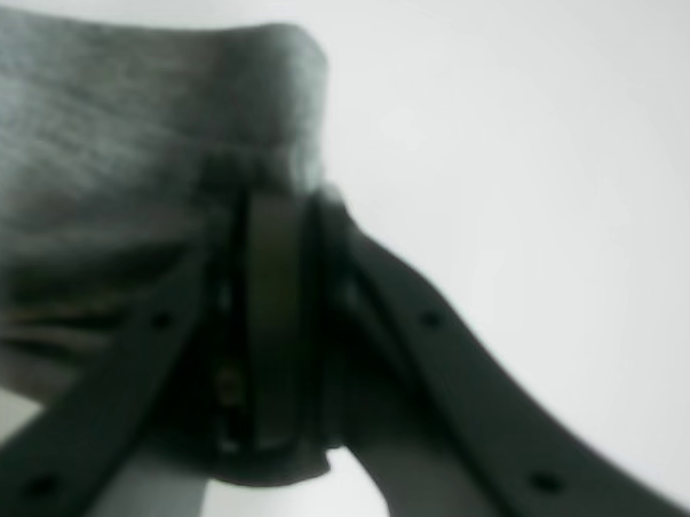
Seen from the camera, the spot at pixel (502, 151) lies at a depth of 31 centimeters.
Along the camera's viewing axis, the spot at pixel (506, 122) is 32 centimeters out.
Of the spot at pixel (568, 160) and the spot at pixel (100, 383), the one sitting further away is the spot at pixel (568, 160).
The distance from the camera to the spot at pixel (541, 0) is 35 centimeters.
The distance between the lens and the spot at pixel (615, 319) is 32 centimeters.
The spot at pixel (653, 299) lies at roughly 33 centimeters from the camera.
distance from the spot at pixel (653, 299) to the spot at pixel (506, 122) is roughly 12 centimeters
